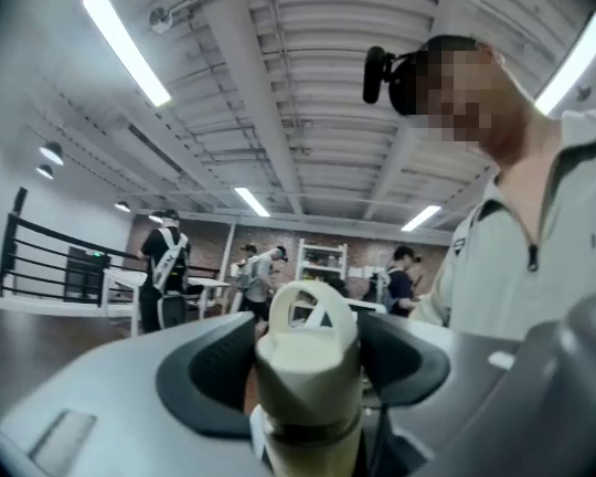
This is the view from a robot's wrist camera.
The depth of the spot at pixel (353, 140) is 1.89 m.
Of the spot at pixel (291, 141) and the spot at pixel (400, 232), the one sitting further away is the spot at pixel (400, 232).
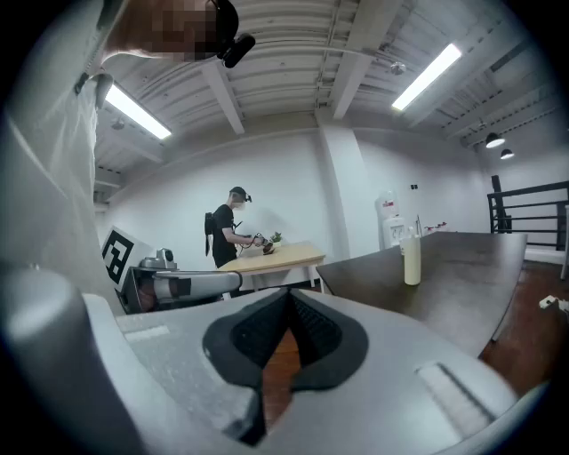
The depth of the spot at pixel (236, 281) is 0.16 m.
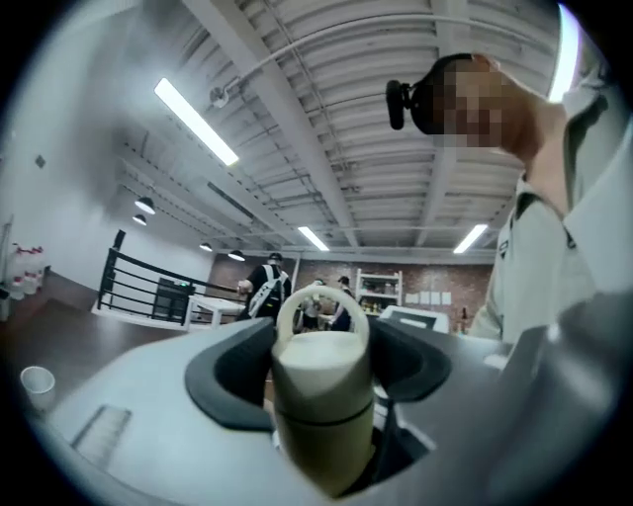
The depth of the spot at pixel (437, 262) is 3.13 m.
